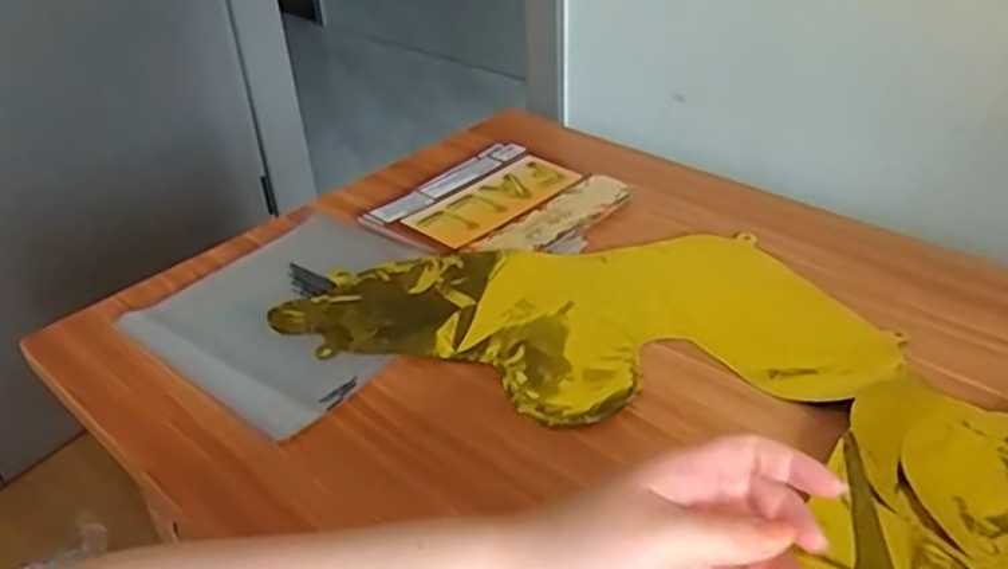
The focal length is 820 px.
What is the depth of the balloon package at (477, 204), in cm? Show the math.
Opposite edges: (368, 211), (604, 218)
Real span ≈ 21.5 cm
Apparent span = sqrt((604 - 368)^2 + (218 - 211)^2) = 236 px
Distance = focal length * real span / apparent span = 820 * 21.5 / 236 = 74.7 cm
